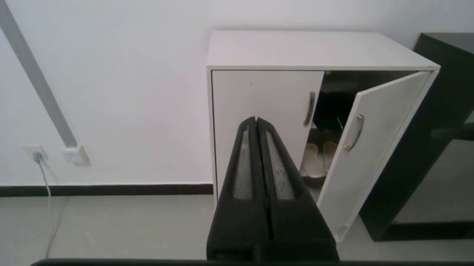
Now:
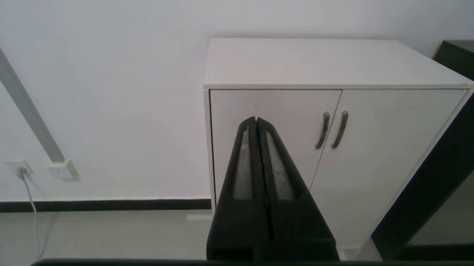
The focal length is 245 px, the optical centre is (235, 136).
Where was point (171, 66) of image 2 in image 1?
[177, 56]
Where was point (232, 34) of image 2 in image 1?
[232, 27]
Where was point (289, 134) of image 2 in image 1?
[280, 112]
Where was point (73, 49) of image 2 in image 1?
[90, 41]
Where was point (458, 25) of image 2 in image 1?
[433, 19]
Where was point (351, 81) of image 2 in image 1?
[332, 64]
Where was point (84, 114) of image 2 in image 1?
[98, 101]
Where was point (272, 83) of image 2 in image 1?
[264, 65]
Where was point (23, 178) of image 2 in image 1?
[39, 162]
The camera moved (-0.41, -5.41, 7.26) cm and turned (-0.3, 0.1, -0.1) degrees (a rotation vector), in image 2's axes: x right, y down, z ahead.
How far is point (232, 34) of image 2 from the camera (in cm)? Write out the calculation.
In image 1: (232, 27)
Lens distortion: small
Without the rotation = (232, 27) rotated by (0.3, -0.1, 0.1) degrees = (232, 25)
Parallax in y = 25 - 34 = -9 px, too small to triangulate
Depth ≈ 60.3 cm
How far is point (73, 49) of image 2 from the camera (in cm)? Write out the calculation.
In image 1: (90, 41)
Lens distortion: small
Without the rotation = (90, 41) rotated by (0.3, -0.1, 0.1) degrees = (89, 39)
Parallax in x = 89 - 73 = 16 px
Pixels from centre = 89 - 235 = -146 px
Depth = (focal length * move right - pixels from centre * move ahead) / parallax = (245 * (-0.41) - (-146) * 7.26) / 16 = (-100.45 - (-1059.96)) / 16 = 959.51 / 16 = 60.0 cm
